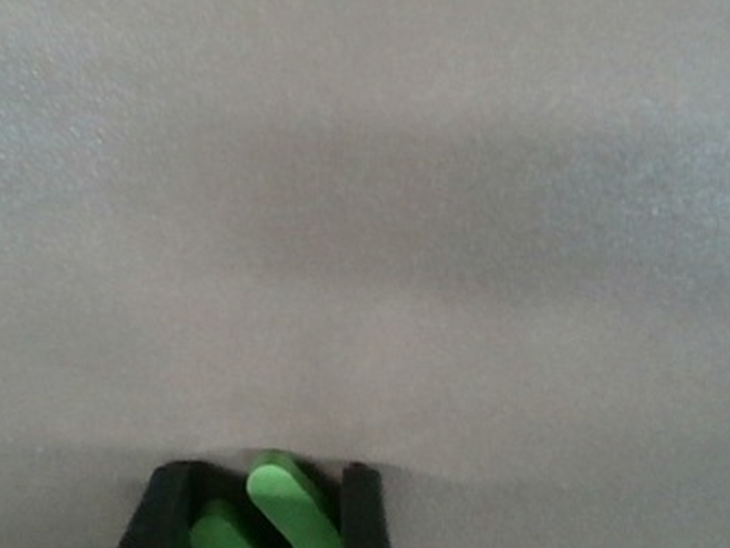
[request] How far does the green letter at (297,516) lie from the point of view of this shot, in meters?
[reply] Maybe 0.154 meters.
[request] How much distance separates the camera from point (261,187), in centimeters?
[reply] It's about 15.3 centimeters away.
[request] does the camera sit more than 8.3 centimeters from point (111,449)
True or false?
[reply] True
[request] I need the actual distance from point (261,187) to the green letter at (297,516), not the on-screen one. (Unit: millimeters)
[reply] ~60 millimeters
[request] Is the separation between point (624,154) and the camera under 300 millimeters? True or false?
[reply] True
